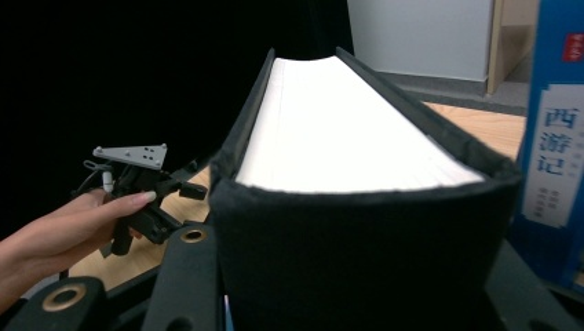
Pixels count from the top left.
Compute the depth of the point at (402, 84) in camera coordinates.
1.71 m
How far away from the viewer does the blue-spined volume at (558, 153) sit?
0.14 m
Could you estimate how far the point at (105, 181) is from the camera?
0.36 m
ok so the point at (452, 104) and the point at (69, 141), which one is further away from the camera in this shot
The point at (452, 104)
Is it more than 0.2 m from the camera to the point at (530, 145)?
Nope
So how far is the blue-spined volume at (558, 153) from the point at (452, 104)?
1.51 m
